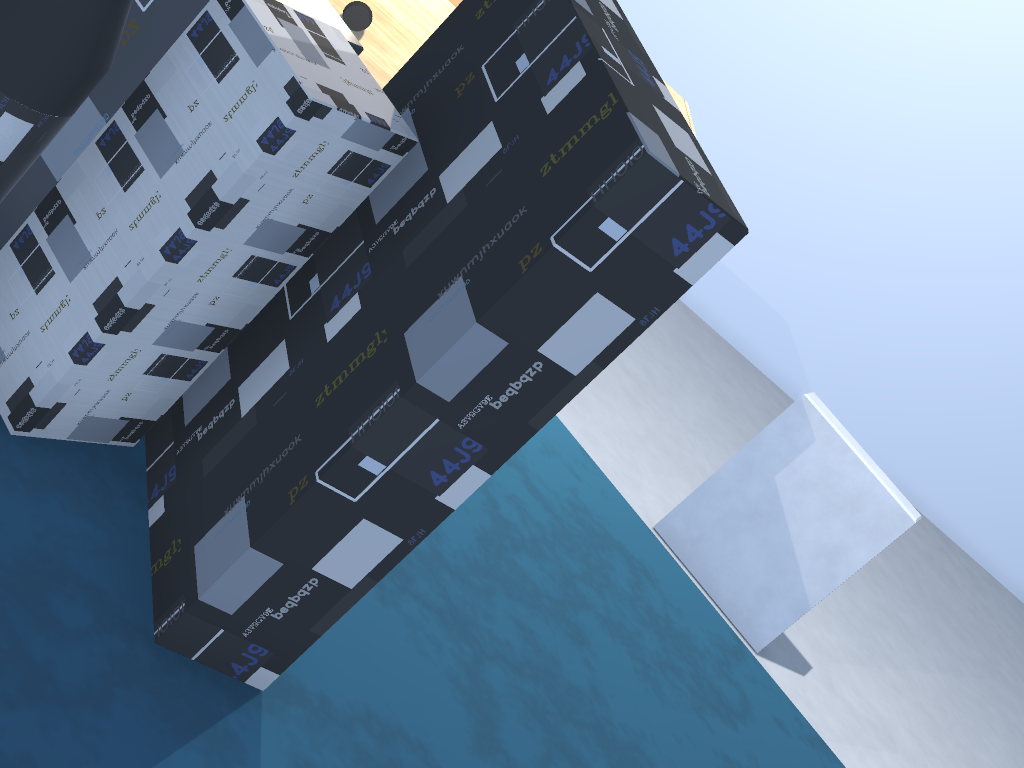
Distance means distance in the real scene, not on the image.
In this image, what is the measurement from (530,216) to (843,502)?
7.360 feet

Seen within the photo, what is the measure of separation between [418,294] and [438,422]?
5.1 cm

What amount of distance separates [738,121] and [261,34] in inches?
132.75

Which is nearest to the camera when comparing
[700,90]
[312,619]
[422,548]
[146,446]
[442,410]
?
[442,410]

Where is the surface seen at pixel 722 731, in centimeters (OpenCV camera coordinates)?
(12.5, 20.6, 98.2)

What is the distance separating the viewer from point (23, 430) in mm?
683

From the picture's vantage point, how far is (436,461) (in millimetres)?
625

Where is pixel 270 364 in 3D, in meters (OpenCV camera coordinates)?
(-0.101, -0.008, 0.693)

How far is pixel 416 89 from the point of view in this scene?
713 millimetres

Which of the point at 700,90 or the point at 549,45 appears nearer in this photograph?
the point at 549,45

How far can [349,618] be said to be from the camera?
771 millimetres

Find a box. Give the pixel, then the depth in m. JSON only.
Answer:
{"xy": [429, 327], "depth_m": 0.611}

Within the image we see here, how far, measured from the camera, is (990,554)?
4430 millimetres

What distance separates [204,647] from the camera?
66.1 cm

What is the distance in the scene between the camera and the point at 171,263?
64.8 centimetres

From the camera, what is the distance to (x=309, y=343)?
67.5 centimetres

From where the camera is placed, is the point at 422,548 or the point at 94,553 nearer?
the point at 94,553

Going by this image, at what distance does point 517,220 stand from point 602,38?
0.301 feet
